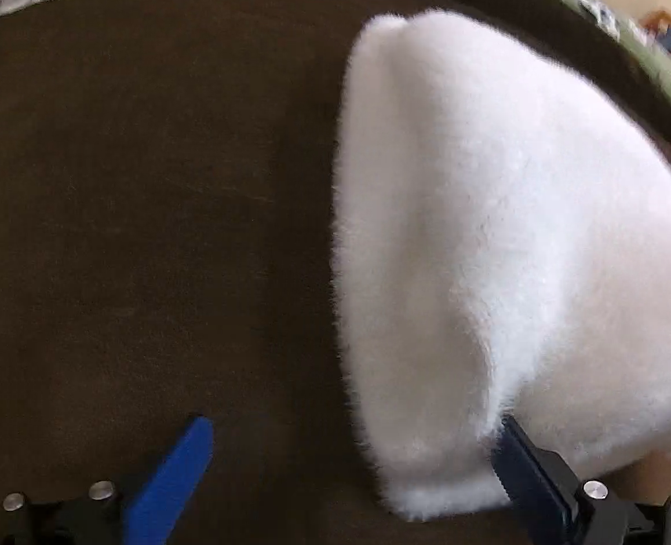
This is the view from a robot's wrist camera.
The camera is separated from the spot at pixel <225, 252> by 14.4 centimeters.
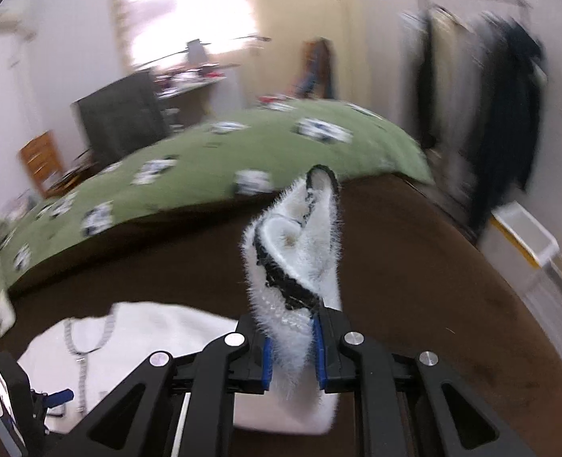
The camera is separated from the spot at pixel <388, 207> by 49.0 centimeters.
